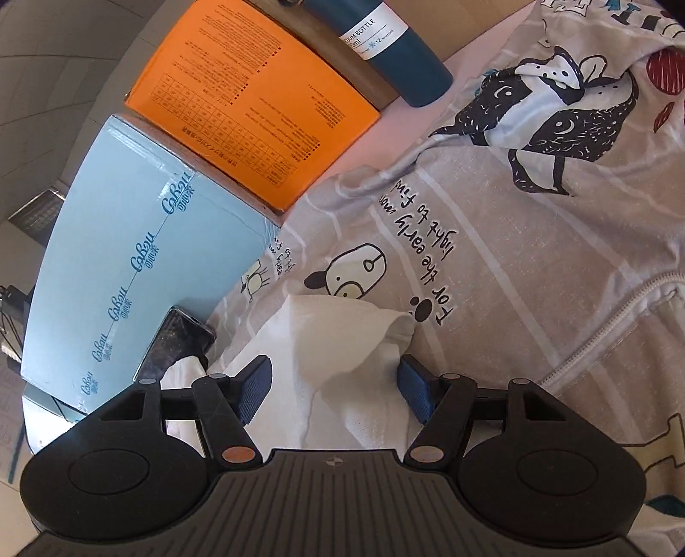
Give me the depth of point x=92, y=175. -> 29.2 cm.
depth of point x=89, y=130 -> 288.3 cm.
In this photo, does point x=384, y=270 lie less than 40 cm from the point the shot was taken from? -> Yep.
Which is farther from the spot the photo was taken from, point x=214, y=145 or point x=424, y=164? -> Point x=214, y=145.
I need the depth offset of point x=165, y=319 relative to point x=361, y=47, please. -> 13.6 cm.
